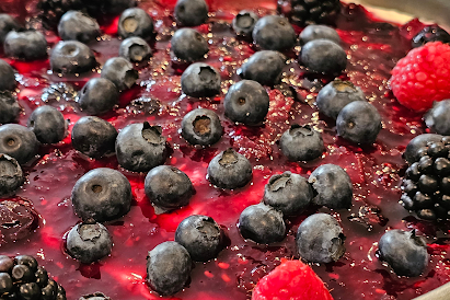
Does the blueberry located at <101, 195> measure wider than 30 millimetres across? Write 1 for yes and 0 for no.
0

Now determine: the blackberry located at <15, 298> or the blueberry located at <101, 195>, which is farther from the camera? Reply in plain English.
Comparing the blueberry located at <101, 195> and the blackberry located at <15, 298>, the more distant object is the blueberry.

